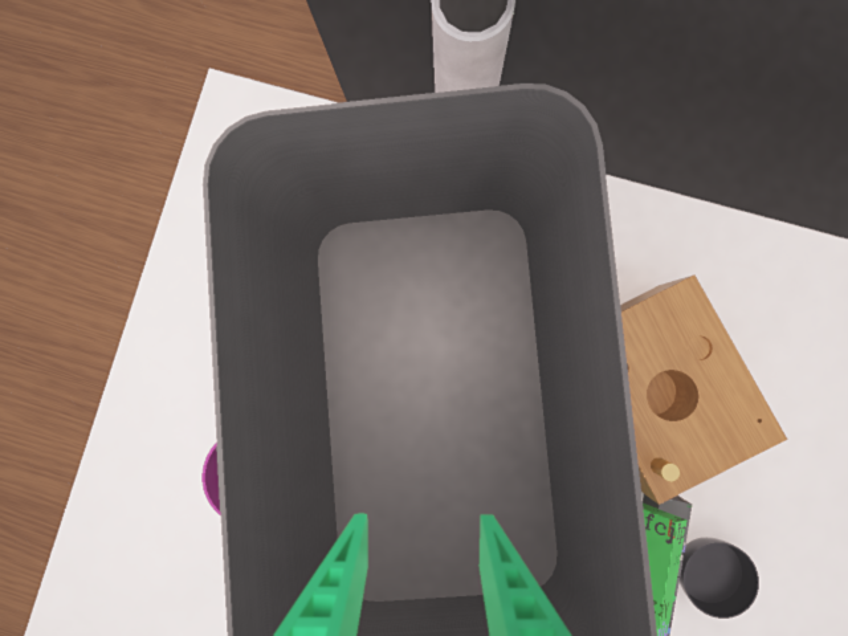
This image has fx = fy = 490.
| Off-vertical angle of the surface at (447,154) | 0° |
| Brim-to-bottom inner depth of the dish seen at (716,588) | 2.0 cm |
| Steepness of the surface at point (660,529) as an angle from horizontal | 46° |
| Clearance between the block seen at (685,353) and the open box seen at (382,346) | 1.4 cm |
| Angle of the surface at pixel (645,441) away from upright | 90° |
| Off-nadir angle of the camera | 4° |
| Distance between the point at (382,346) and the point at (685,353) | 29.1 cm |
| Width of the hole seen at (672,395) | 4.6 cm |
